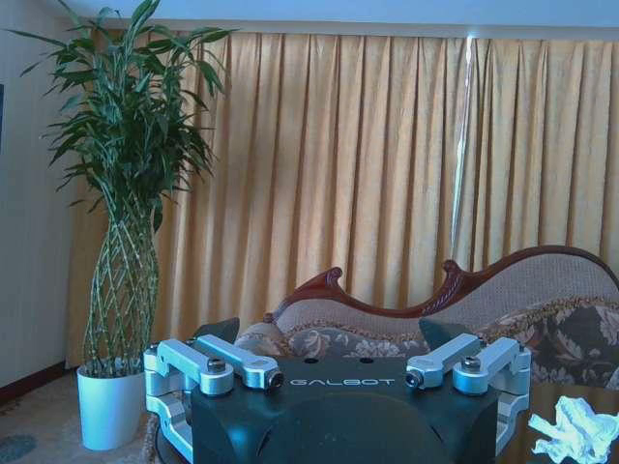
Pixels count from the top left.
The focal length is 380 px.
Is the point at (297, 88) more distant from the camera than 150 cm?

Yes.

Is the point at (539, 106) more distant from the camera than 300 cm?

No.

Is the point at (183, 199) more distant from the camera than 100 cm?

Yes.

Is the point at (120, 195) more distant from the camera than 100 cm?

Yes.

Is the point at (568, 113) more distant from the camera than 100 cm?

Yes.

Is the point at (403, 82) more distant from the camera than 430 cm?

No.

